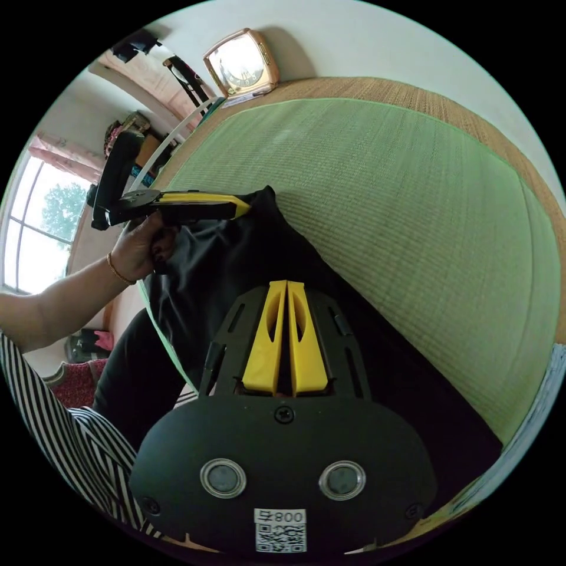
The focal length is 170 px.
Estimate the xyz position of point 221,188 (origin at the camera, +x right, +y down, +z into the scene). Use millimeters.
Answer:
(-137, -229, 327)

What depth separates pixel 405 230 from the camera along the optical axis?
16.7 centimetres

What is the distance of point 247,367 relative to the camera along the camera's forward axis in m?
0.066

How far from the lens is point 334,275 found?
191 millimetres

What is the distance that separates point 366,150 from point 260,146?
0.249 m

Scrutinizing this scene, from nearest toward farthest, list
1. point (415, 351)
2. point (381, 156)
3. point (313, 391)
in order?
point (313, 391) → point (415, 351) → point (381, 156)

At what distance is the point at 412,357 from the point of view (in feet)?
0.443

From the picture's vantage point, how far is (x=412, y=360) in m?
0.134

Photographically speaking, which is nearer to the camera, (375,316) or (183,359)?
(375,316)

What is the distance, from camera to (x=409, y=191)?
6.65 inches

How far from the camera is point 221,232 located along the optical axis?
24.4 cm

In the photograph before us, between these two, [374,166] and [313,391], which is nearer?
[313,391]

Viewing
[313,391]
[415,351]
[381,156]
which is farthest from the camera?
[381,156]

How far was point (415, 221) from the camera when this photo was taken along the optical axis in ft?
0.531

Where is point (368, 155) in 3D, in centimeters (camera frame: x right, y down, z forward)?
(14.7, -22.5, 20.2)

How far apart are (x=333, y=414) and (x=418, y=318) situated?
168 millimetres

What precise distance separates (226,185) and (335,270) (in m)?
0.313

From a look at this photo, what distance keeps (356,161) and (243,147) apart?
0.312 meters

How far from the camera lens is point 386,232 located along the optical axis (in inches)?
6.97

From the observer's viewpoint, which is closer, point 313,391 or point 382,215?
point 313,391

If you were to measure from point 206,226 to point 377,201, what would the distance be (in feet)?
0.900

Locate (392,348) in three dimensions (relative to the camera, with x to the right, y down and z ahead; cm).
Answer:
(11.6, 6.2, 14.5)

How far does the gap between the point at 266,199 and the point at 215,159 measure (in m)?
0.331
